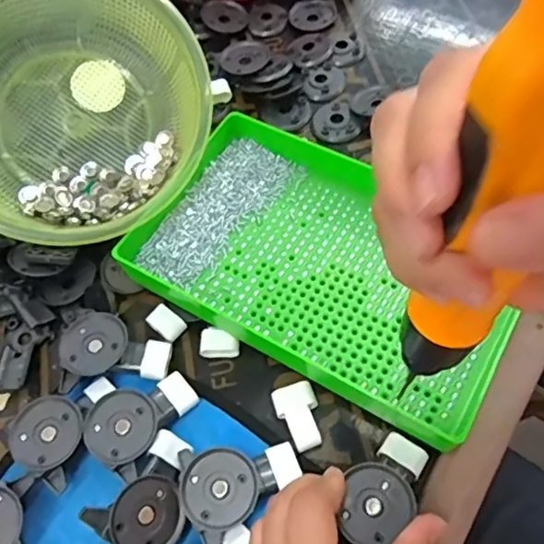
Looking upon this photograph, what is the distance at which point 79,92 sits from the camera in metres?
0.435

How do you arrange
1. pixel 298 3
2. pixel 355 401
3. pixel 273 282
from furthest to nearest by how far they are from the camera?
pixel 298 3 → pixel 273 282 → pixel 355 401

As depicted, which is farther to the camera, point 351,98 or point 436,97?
point 351,98

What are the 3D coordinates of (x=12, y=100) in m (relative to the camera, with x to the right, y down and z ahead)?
(-0.193, -0.127, 0.427)

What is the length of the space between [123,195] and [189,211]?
2.14 inches

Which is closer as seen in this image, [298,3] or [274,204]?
[274,204]

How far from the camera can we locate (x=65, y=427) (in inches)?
13.46

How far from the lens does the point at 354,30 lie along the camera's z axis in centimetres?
51.6

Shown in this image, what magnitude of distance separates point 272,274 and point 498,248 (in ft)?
0.829

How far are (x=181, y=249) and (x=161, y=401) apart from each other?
106mm

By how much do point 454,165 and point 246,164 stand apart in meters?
0.294

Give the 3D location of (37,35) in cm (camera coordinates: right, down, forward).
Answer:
(-18.0, -18.1, 43.9)

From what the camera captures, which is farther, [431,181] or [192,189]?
[192,189]

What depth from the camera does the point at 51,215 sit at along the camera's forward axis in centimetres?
41.3

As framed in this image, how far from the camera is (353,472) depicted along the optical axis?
0.313 m

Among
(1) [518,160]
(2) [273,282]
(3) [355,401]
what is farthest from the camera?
(2) [273,282]

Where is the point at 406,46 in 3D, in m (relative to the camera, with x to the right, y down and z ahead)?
(0.117, -0.197, 0.500)

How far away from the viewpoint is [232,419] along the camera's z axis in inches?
14.05

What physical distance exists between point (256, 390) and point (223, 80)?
0.869ft

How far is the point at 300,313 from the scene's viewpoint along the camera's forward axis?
0.375m

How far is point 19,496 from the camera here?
1.089ft

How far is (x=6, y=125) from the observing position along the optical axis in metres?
0.426

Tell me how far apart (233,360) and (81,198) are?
0.166 metres
